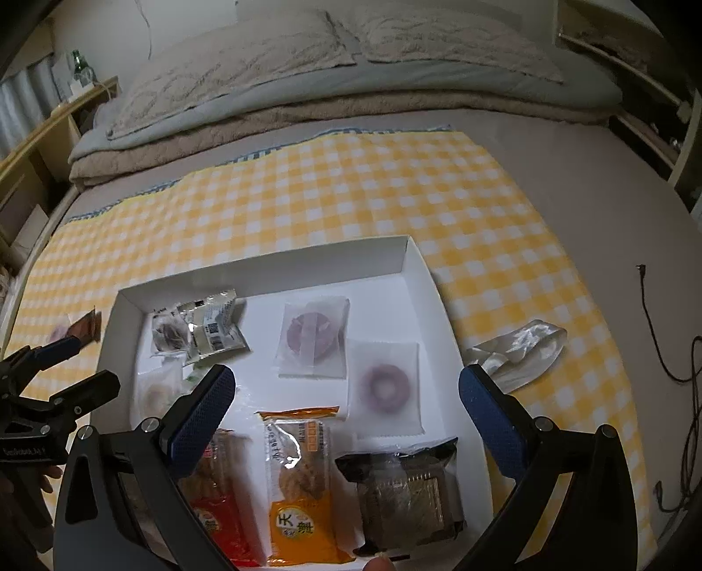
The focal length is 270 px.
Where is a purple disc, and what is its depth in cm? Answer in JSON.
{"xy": [386, 383], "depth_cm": 20.5}
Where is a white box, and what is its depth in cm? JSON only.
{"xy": [384, 276], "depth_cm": 26.3}
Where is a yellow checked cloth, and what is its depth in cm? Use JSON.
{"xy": [500, 270], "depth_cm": 25.3}
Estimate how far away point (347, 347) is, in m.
0.226
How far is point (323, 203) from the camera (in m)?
0.330
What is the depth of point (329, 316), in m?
0.244
